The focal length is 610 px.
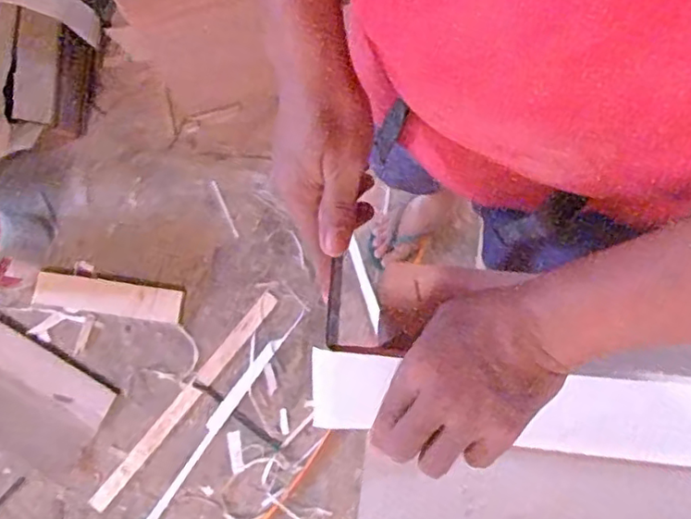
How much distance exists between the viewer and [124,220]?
1349 mm

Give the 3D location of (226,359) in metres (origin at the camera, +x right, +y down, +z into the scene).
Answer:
(-0.248, 0.208, 1.280)

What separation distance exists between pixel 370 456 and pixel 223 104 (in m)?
1.122

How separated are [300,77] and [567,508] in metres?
1.189

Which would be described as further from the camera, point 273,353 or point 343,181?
point 273,353

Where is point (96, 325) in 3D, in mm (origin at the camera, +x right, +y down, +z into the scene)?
(-520, 137, 1294)

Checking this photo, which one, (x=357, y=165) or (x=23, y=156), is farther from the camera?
(x=23, y=156)

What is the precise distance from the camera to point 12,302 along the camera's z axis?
1307mm

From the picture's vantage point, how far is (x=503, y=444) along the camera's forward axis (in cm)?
38.7

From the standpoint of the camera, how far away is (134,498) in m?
1.222

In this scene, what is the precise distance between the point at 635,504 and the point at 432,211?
83.1 cm

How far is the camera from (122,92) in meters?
1.393

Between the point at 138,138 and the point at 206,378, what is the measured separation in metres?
0.562

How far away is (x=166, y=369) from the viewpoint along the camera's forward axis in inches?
49.99

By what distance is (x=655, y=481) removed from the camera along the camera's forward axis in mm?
436

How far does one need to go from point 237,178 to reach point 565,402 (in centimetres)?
108.5

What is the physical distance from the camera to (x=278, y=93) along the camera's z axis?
4.633ft

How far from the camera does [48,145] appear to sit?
1.327 m

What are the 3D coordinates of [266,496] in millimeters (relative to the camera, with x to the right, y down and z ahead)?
(-154, 465, 1210)

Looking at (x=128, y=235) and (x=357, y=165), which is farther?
(x=128, y=235)

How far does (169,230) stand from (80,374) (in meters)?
0.348
